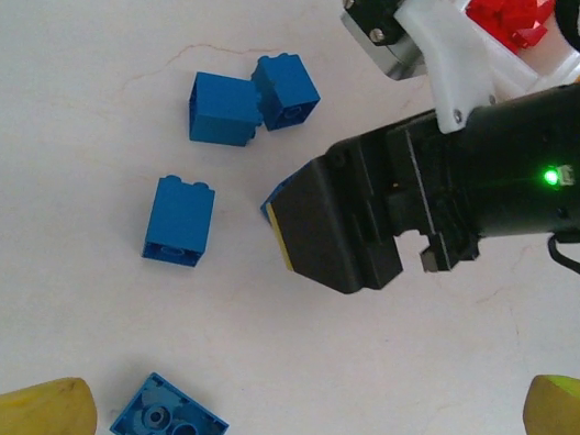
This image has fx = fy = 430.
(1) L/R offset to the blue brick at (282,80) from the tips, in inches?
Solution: Left 0.6in.
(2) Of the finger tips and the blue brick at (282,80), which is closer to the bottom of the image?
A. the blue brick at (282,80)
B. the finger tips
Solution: B. the finger tips
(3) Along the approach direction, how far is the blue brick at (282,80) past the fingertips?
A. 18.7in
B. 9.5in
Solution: B. 9.5in
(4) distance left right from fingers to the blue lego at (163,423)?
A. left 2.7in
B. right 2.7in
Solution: A. left 2.7in
